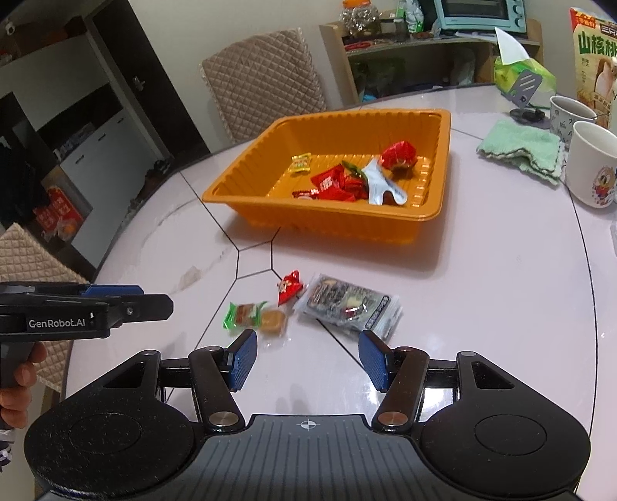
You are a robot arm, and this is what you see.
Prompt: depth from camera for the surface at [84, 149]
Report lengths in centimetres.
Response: ~173.4 centimetres

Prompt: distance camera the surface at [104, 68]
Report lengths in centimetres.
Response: ~185.2 centimetres

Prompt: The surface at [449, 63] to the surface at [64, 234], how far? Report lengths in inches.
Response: ~108.3 inches

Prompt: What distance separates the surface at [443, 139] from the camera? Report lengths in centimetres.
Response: ~26.6 centimetres

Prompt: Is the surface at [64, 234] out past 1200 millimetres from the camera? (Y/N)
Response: Y

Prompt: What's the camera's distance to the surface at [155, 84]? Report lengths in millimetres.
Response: ~2253 millimetres

